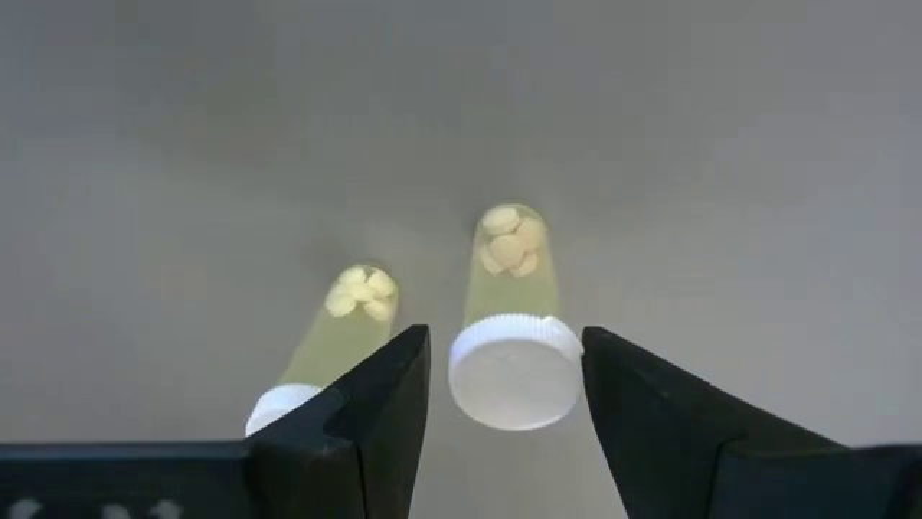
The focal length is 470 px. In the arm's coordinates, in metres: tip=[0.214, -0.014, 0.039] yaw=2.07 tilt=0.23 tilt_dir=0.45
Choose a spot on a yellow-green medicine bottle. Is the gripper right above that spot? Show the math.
Yellow-green medicine bottle: at (516, 348)
Going straight down, the gripper lands at: (508, 345)
Error right in the picture ≈ 0.000 m
Error up in the picture ≈ 0.011 m
Picture right, in the arm's axes = (cos(yaw), sin(yaw)) = (cos(2.07), sin(2.07)) = (-0.479, 0.878)
Picture up, in the arm's axes = (-sin(yaw), cos(yaw)) = (-0.878, -0.479)
Move = error right × picture right + error up × picture up = 0.000 × (-0.479, 0.878) + 0.011 × (-0.878, -0.479) = (-0.010, -0.005) m
Goal = tip + move = (0.214, -0.014) + (-0.010, -0.005) = (0.204, -0.019) m
Length of the move = √((-0.010)² + (-0.005)²) = 0.011 m
Lined up (within 0.02 m)? 0.011 < 0.02, so yes
